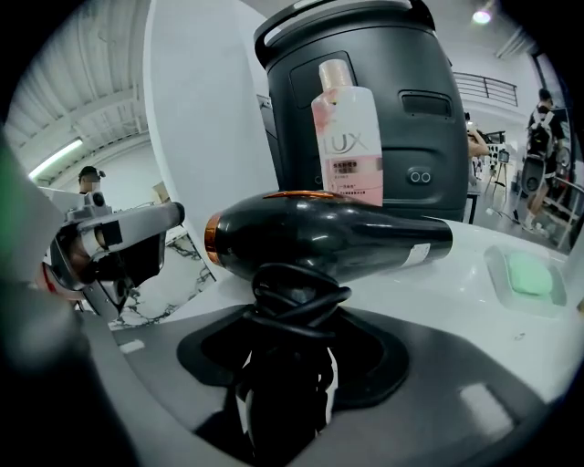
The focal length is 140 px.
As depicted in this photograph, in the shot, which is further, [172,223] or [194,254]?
[194,254]

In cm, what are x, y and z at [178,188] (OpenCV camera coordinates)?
(-20.1, -8.3, 19.8)

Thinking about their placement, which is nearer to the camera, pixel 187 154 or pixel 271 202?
pixel 271 202

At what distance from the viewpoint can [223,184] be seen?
261mm

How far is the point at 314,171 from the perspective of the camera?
0.35 metres

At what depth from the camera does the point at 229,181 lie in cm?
26.9

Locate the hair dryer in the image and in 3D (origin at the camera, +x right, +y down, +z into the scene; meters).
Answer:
(328, 240), at (0.026, 0.004, 0.095)

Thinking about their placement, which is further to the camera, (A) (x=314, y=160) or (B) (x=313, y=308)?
(A) (x=314, y=160)

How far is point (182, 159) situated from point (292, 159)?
0.28 m

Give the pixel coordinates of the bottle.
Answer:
(347, 137)

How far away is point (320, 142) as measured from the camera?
12.8 cm

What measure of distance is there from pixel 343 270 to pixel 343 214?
1.69 inches

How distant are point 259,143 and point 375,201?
30.4 centimetres

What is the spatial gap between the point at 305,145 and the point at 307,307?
37.8cm

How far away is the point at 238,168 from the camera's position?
278mm

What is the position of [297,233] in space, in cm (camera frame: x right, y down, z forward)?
(0.4, -0.1, 9.4)

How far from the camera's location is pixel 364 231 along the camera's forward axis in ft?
0.32

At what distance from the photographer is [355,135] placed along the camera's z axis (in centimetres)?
10.3

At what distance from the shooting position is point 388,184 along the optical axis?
10.53 inches
